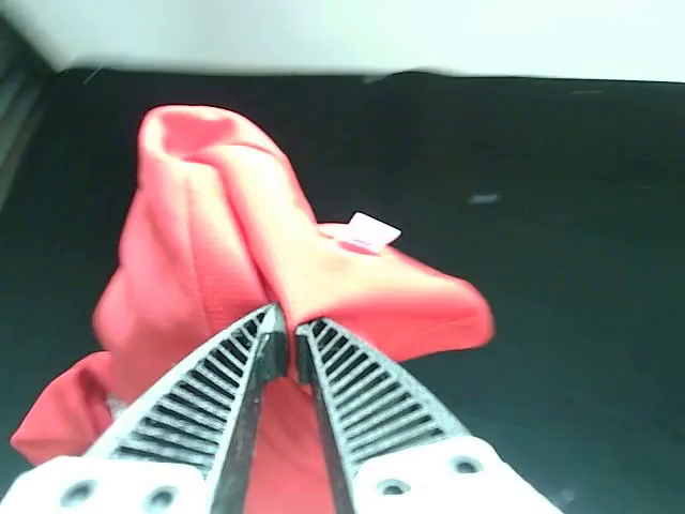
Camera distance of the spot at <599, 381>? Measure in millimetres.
360
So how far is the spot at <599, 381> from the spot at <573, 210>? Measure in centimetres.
16.0
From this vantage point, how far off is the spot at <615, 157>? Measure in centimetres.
45.9
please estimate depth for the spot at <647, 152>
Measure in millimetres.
451
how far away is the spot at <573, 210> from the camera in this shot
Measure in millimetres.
443
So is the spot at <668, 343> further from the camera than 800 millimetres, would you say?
Nope
